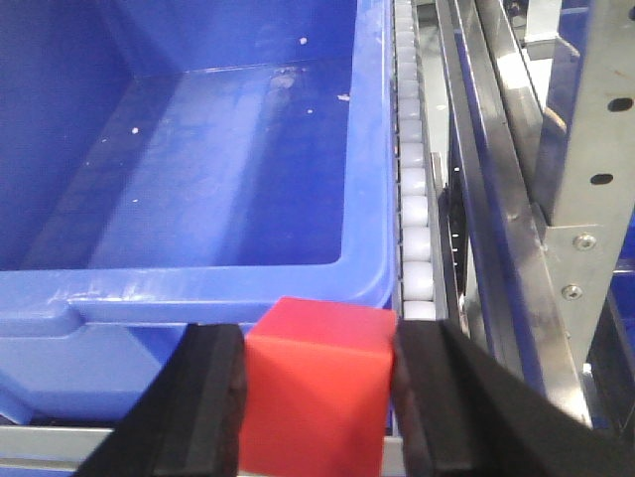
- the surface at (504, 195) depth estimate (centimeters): 39.0
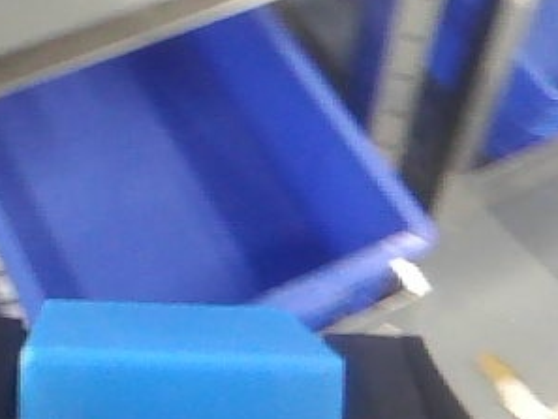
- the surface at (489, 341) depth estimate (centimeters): 125.8
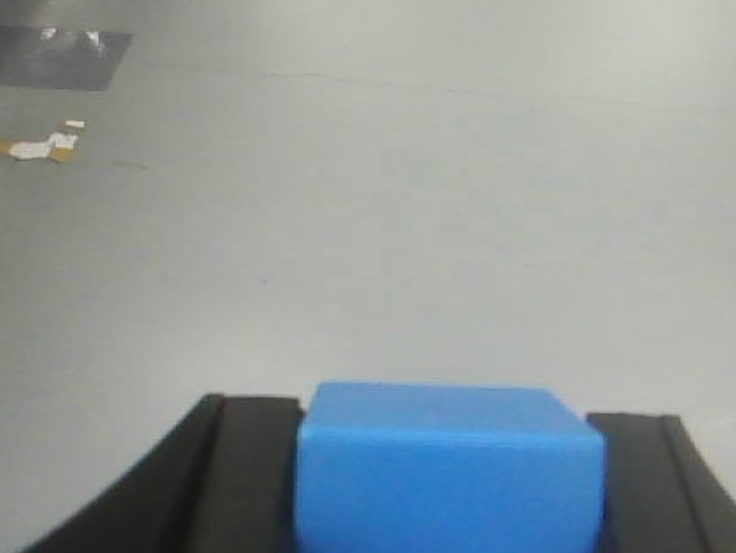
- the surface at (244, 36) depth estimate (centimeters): 166.3
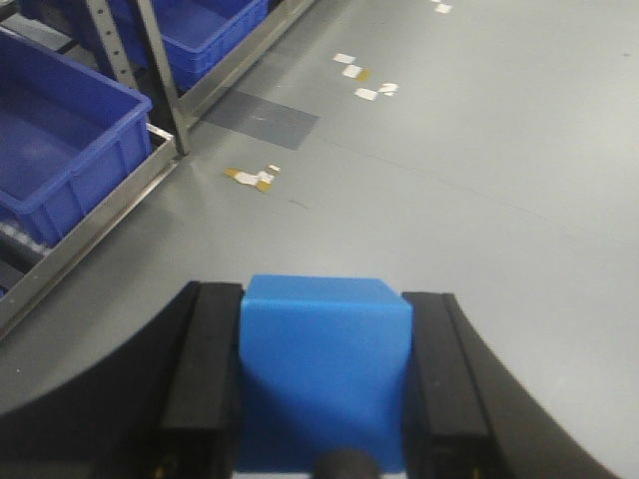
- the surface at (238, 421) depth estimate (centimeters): 9.2
